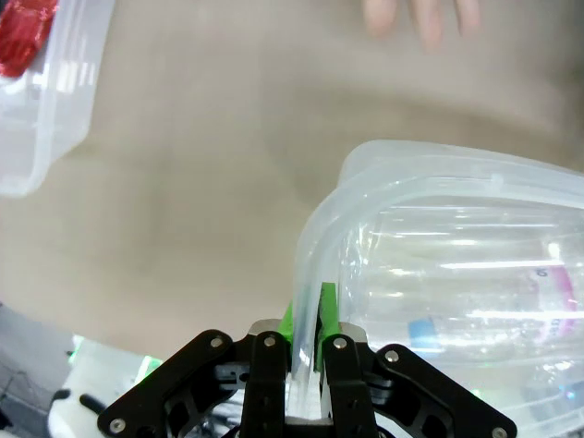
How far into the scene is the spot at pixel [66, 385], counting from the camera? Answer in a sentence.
The distance between the lens and the spot at pixel [66, 385] is 0.400 m.
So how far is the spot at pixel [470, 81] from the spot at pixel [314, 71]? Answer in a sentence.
Between the spot at pixel [470, 81] and the spot at pixel [314, 71], the distance is 0.143 m.
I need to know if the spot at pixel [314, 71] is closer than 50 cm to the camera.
yes
